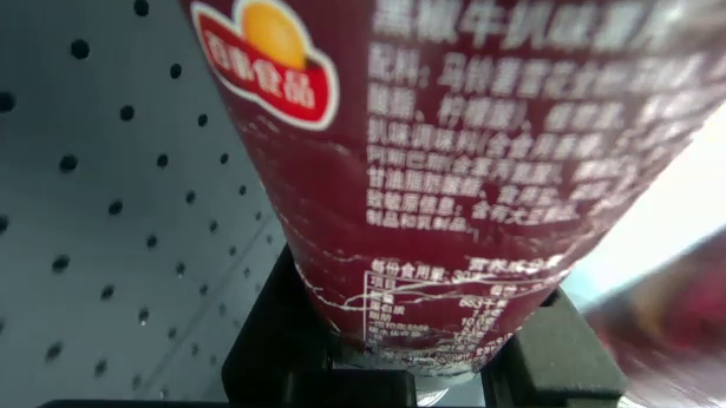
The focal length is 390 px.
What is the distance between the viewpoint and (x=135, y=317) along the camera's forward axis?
0.165 metres

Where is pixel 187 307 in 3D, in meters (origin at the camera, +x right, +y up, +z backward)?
(-0.088, -0.052, -0.193)

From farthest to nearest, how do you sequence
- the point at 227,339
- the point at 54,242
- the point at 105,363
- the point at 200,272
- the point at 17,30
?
the point at 227,339 → the point at 200,272 → the point at 105,363 → the point at 54,242 → the point at 17,30

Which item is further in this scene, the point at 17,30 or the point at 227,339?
the point at 227,339

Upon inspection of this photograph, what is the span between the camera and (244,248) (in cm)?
22.4

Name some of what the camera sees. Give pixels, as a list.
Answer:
- can (464, 144)

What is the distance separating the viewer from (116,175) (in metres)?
0.137

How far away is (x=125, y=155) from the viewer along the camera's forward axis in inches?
5.44

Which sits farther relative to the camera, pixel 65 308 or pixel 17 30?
pixel 65 308

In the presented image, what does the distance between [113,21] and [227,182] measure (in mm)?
86

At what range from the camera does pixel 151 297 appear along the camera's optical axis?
6.68 inches

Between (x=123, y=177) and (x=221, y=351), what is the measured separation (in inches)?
5.32

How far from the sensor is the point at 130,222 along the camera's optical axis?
0.149 metres

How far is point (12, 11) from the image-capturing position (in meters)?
0.098

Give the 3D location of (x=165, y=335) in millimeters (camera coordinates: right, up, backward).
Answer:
(-95, -64, -185)

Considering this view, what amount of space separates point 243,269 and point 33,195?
124 millimetres

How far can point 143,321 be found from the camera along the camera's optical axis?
0.170 metres
